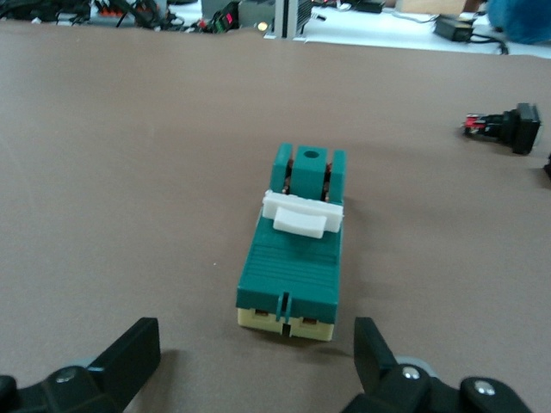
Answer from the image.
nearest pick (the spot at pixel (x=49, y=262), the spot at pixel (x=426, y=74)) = spot at pixel (x=49, y=262)
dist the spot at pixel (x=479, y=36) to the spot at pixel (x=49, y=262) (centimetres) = 96.2
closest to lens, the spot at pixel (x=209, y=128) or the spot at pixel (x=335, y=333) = spot at pixel (x=335, y=333)
